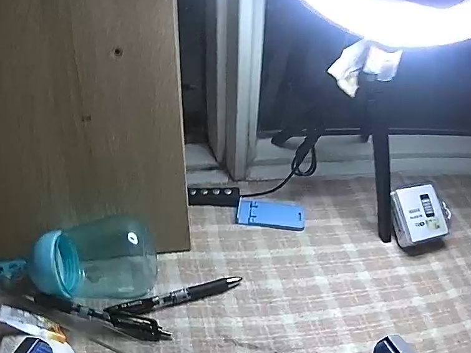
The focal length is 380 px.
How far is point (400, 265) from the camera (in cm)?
39.6
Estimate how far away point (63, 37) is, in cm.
27.7
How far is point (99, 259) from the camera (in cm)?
33.9
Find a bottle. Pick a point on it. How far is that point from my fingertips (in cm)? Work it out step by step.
Where the fingertips would meet: pixel (210, 322), depth: about 13.1 cm
Bottle: pixel (106, 258), depth: about 33.7 cm
Ahead = object depth - fingertip depth = 33.7 - 13.1 = 20.6 cm
Right of the fingertips: about -9.4 cm
Down from the fingertips: about -0.3 cm
Distance = sqrt(ahead^2 + right^2 + down^2) = sqrt(20.6^2 + (-9.4)^2 + (-0.3)^2) = 22.6 cm
